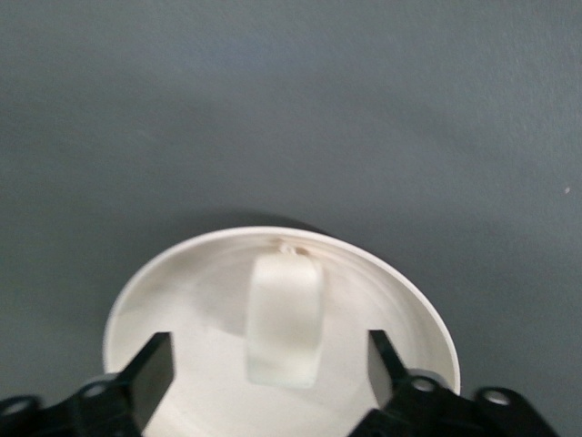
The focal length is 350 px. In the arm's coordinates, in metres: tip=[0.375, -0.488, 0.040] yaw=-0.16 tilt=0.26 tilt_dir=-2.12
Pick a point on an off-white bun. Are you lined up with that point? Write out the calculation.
Off-white bun: at (285, 320)
Going straight down, the gripper lands at: (277, 331)
Offset right in the picture: about 0.003 m
Offset up in the picture: about 0.006 m
Picture right, in the arm's axes = (cos(yaw), sin(yaw)) = (cos(-0.16), sin(-0.16)) = (0.987, -0.159)
Picture up, in the arm's axes = (-sin(yaw), cos(yaw)) = (0.159, 0.987)
Move = offset right * picture right + offset up * picture up = 0.003 * (0.987, -0.159) + 0.006 * (0.159, 0.987) = (0.004, 0.005) m
Target = tip + move = (0.375, -0.488) + (0.004, 0.005) = (0.379, -0.483) m
Distance to move = sqrt(0.004^2 + 0.005^2) = 0.006 m
Lined up (within 0.02 m)? 0.006 < 0.02, so yes
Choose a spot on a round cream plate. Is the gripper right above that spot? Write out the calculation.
Round cream plate: at (182, 283)
Going straight down, the gripper lands at: (277, 331)
Offset right in the picture: about -0.058 m
Offset up in the picture: about 0.014 m
Picture right, in the arm's axes = (cos(yaw), sin(yaw)) = (cos(-0.16), sin(-0.16)) = (0.987, -0.159)
Picture up, in the arm's axes = (-sin(yaw), cos(yaw)) = (0.159, 0.987)
Move = offset right * picture right + offset up * picture up = -0.058 * (0.987, -0.159) + 0.014 * (0.159, 0.987) = (-0.055, 0.023) m
Target = tip + move = (0.375, -0.488) + (-0.055, 0.023) = (0.320, -0.465) m
Distance to move = sqrt((-0.055)^2 + 0.023^2) = 0.060 m
Lined up (within 0.02 m)? 0.060 >= 0.02, so no
